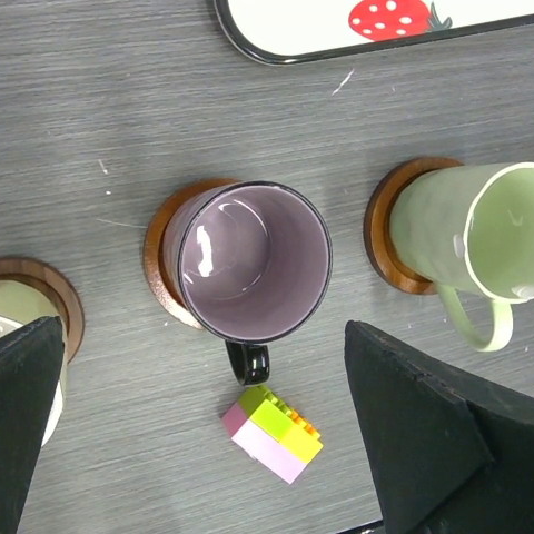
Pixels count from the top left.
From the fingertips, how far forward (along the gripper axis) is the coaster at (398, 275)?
About 158 mm along the axis.
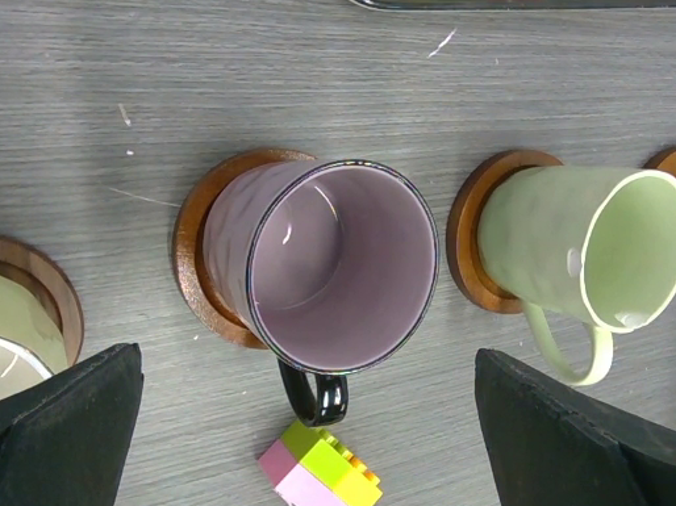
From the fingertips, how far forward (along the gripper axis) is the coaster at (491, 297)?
About 156 mm along the axis.
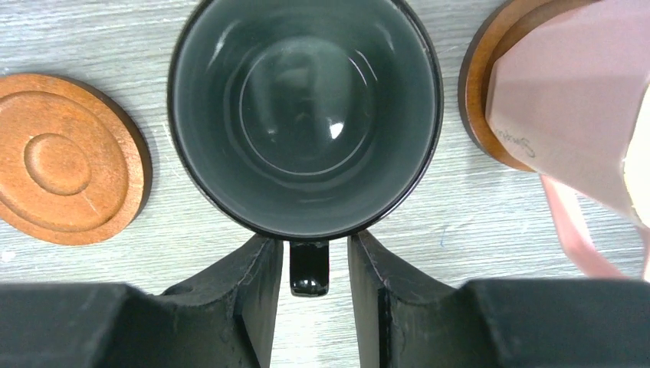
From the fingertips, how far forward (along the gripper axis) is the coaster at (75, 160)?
About 64 mm along the axis.
